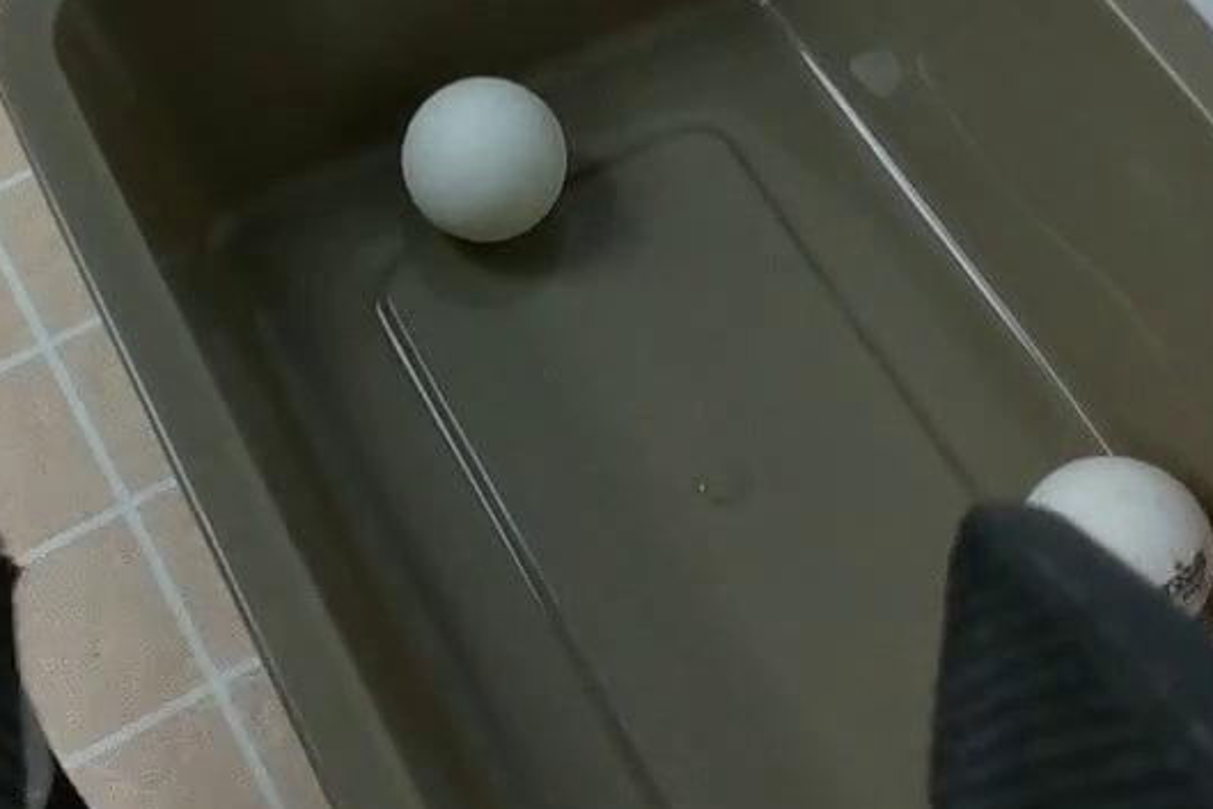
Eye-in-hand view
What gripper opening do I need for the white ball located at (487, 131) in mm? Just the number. 40
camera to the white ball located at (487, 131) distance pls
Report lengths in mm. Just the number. 493
